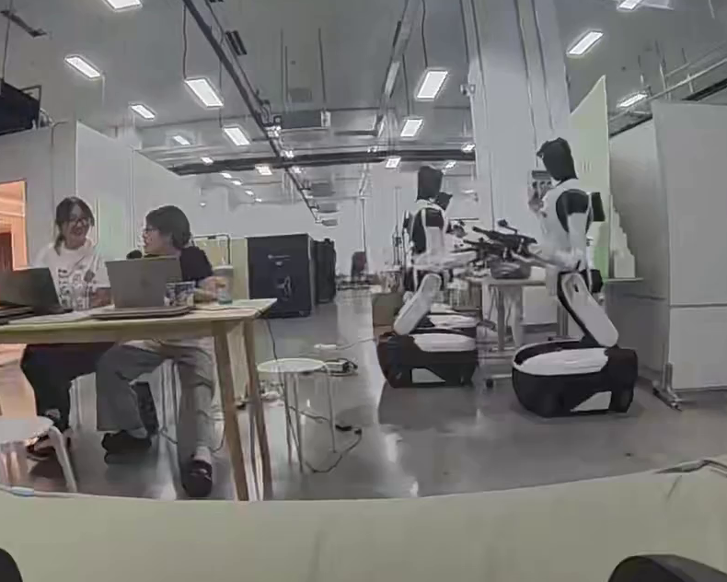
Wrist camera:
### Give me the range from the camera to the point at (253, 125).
approx. 8.616 m

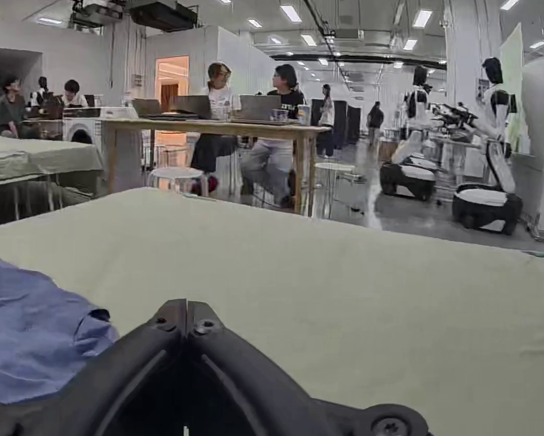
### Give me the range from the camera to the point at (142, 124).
approx. 1.908 m

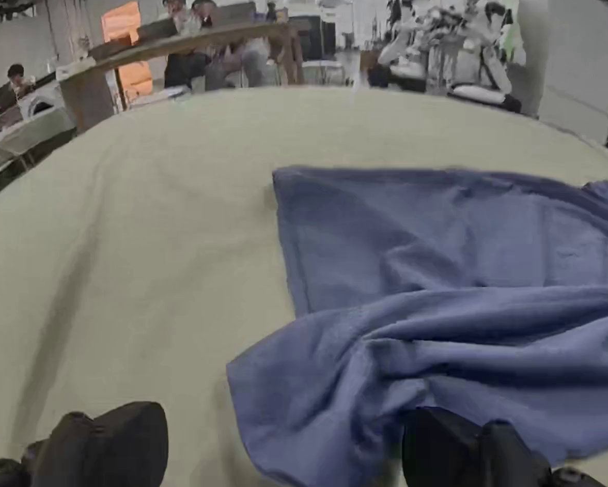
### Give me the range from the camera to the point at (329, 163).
approx. 0.334 m

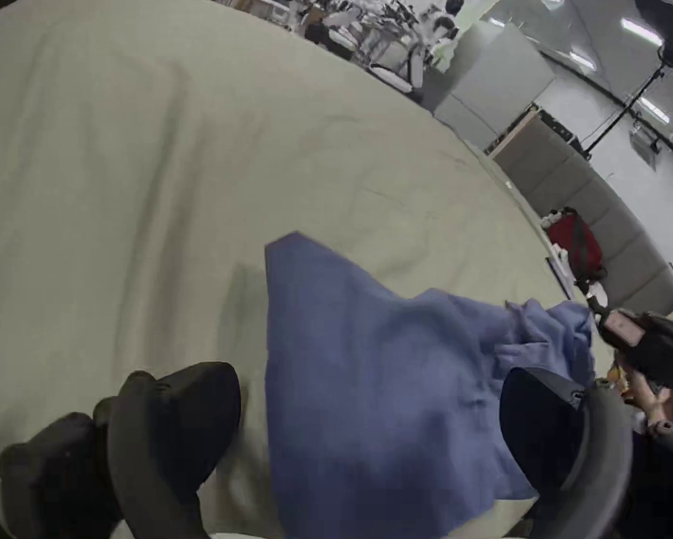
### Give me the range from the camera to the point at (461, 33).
approx. 2.350 m

